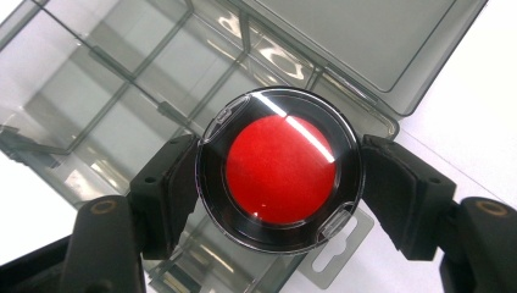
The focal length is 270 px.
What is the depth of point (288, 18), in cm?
17.7
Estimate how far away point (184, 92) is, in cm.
17.2
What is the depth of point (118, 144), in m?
0.170
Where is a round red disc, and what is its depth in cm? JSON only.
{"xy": [281, 165], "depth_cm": 8.4}
